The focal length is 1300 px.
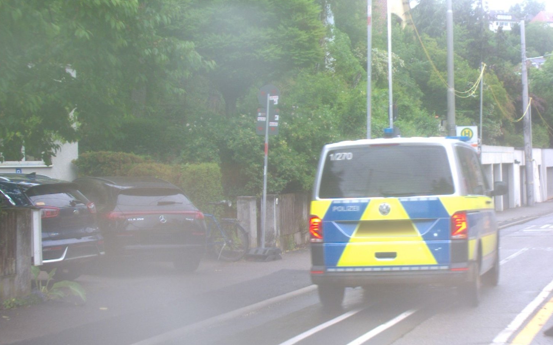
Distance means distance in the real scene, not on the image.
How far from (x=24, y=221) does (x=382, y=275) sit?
4124 millimetres

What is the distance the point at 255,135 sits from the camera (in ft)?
81.6

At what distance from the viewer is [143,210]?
19222mm

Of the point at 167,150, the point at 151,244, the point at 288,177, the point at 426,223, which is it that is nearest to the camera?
the point at 426,223

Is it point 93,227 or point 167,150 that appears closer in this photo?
point 93,227

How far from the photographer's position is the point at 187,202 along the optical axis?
1934 cm

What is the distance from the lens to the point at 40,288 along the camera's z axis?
15022mm

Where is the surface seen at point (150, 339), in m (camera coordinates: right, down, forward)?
(-1.20, 1.58, 12.36)

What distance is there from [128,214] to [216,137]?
686 centimetres

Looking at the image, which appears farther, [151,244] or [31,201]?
[151,244]

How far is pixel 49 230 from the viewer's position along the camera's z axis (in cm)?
1519

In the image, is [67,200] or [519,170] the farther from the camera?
[519,170]

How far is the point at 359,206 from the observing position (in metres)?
13.9

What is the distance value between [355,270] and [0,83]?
4268mm

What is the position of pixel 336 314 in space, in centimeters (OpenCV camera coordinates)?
(65, 151, 1387)

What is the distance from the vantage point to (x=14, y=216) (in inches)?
571

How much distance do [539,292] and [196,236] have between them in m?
5.31

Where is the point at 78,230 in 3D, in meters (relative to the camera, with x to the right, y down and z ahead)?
(-2.65, 0.77, 17.42)

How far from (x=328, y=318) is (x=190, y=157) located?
11.8 metres

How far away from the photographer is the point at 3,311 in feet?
46.4

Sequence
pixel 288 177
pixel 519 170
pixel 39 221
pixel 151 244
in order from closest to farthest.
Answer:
pixel 39 221, pixel 151 244, pixel 288 177, pixel 519 170

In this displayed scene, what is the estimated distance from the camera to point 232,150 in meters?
25.9

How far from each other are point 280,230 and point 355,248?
427 inches
